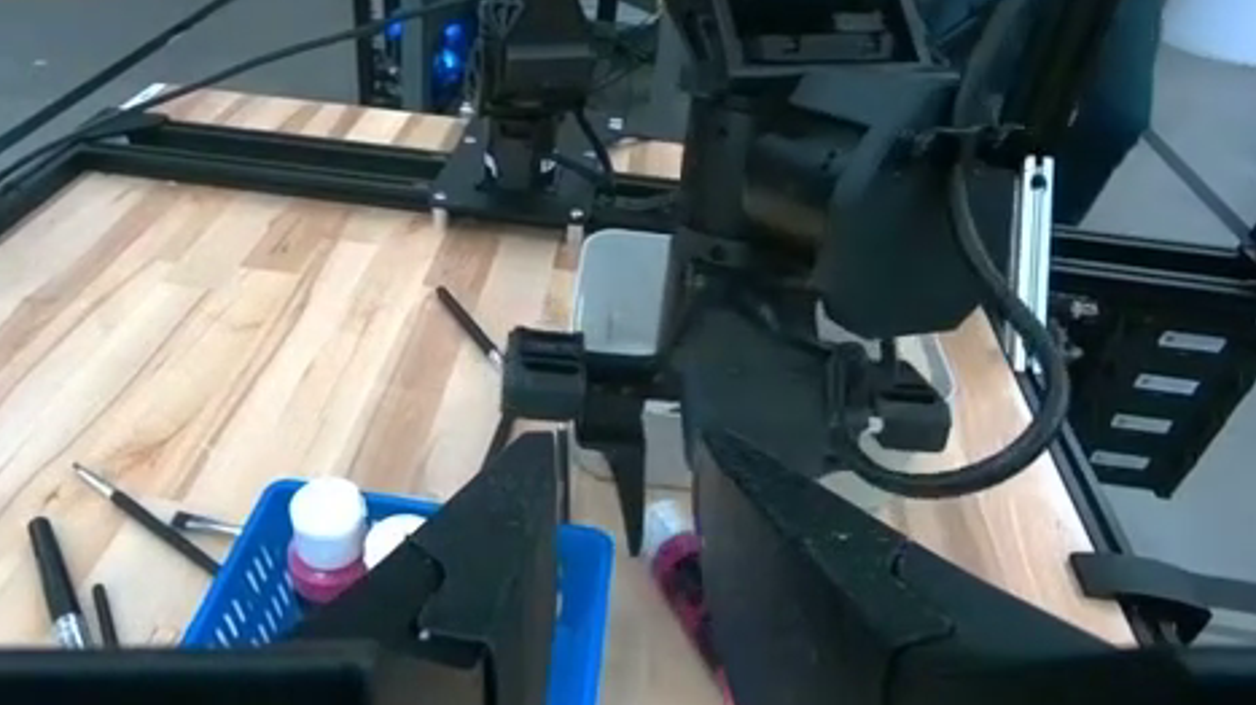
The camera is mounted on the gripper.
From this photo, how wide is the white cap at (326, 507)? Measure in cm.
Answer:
2.6 cm
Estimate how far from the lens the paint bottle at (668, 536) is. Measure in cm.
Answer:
41.8 cm
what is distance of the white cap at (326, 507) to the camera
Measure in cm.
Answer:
31.8 cm
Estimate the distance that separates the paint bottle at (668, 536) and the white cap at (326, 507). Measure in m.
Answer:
0.174 m
